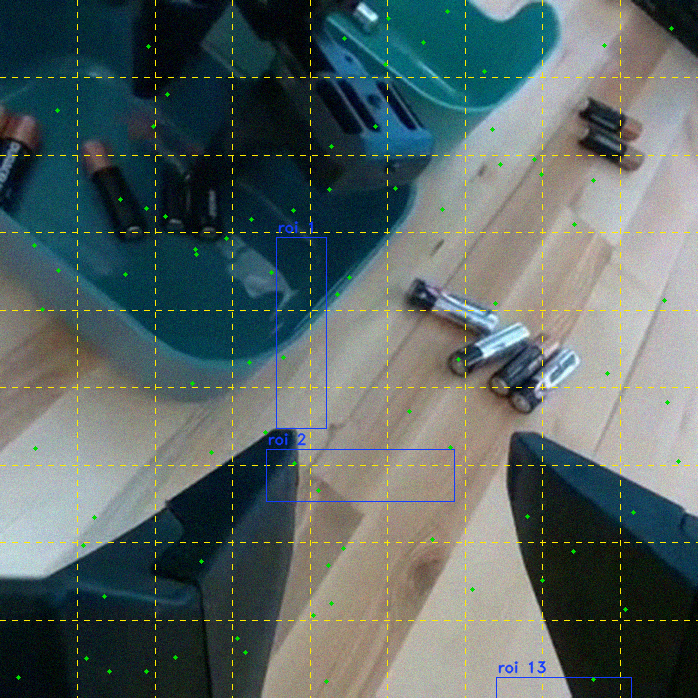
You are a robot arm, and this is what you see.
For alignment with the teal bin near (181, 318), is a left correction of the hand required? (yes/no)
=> yes
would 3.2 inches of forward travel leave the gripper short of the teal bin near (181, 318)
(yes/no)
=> yes
